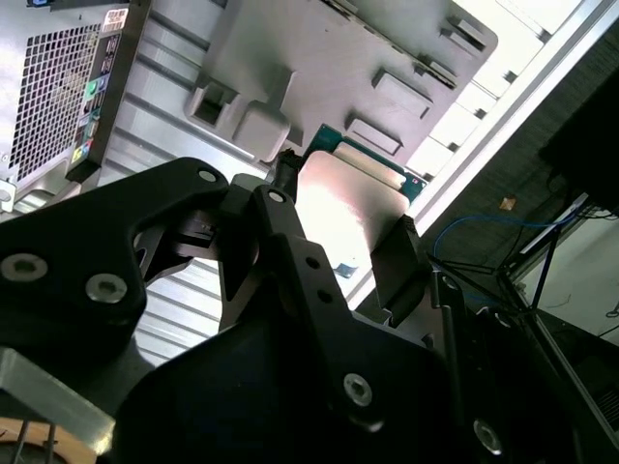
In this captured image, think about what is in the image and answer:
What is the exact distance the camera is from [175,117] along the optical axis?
378 millimetres

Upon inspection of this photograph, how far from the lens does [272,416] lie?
0.209 ft

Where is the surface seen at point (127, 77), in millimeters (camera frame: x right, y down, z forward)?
(-162, -136, 341)

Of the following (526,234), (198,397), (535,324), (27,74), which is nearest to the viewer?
(198,397)

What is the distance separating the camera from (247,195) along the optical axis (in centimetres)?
11.9

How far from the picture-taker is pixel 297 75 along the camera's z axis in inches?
13.70

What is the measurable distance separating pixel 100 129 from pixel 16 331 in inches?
14.15

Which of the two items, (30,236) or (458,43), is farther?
(458,43)

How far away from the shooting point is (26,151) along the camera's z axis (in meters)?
0.26

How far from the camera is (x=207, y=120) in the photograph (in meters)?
0.34

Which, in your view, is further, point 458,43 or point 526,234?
point 526,234

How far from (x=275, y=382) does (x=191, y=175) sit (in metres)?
0.06

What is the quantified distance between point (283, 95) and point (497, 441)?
0.26 metres

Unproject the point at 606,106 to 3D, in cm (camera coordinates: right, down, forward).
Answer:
(86.4, -35.4, 109.5)

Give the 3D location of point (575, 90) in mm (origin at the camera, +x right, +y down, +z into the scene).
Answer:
(809, -419, 1143)

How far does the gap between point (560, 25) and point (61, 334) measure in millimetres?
417

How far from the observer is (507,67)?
34.7cm

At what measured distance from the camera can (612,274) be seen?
4.452ft

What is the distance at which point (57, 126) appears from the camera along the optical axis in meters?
0.29

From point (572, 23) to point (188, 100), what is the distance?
1.140 ft

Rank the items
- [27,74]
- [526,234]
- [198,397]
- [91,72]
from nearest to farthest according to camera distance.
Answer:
[198,397]
[27,74]
[91,72]
[526,234]

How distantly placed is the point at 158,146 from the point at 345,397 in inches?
15.25

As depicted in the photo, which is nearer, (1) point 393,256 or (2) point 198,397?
(2) point 198,397
